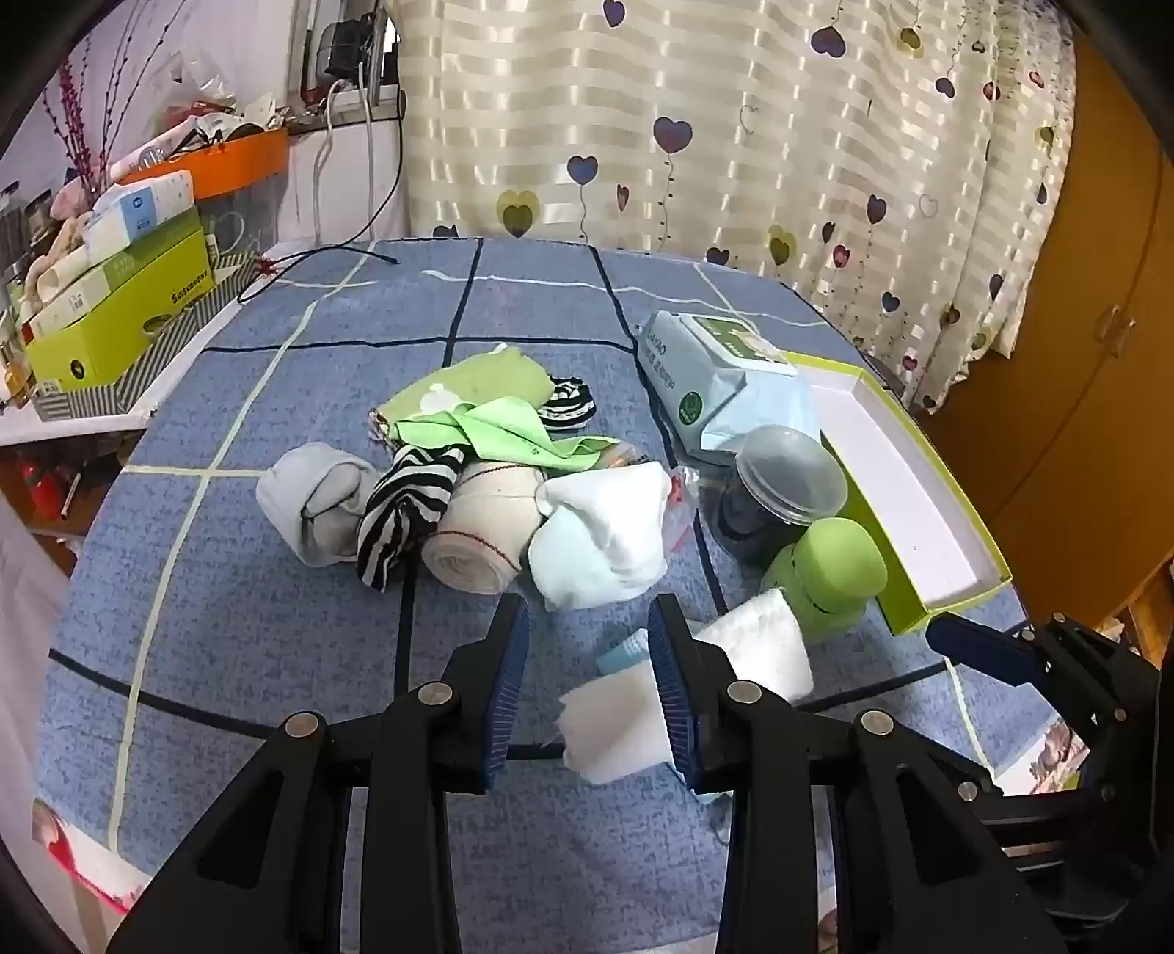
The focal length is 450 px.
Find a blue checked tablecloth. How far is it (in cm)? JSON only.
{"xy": [279, 645], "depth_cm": 17.5}
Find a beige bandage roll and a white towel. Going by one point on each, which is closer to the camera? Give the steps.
Beige bandage roll: at (485, 529), depth: about 19.6 cm
White towel: at (754, 645), depth: about 15.0 cm
Compare the depths: 15.0 < 19.6
Closer to the camera: white towel
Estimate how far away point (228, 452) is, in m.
0.245
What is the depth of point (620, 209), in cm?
61.8
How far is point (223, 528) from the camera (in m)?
0.208
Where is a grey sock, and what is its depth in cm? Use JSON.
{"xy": [315, 506], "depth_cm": 18.7}
